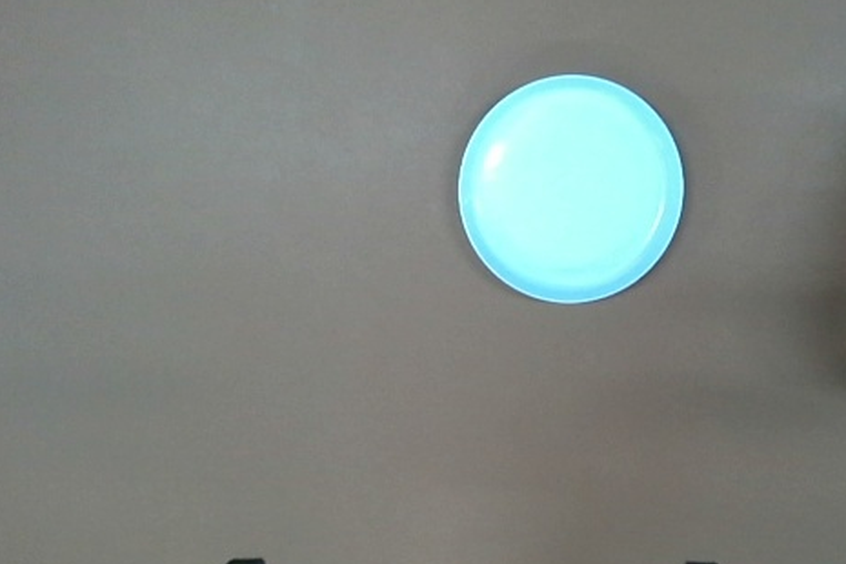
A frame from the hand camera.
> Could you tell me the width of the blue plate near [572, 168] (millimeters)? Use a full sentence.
The estimated width of the blue plate near [572, 168] is 185 millimeters.
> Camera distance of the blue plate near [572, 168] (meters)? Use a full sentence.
The blue plate near [572, 168] lies at roughly 0.592 meters from the camera.
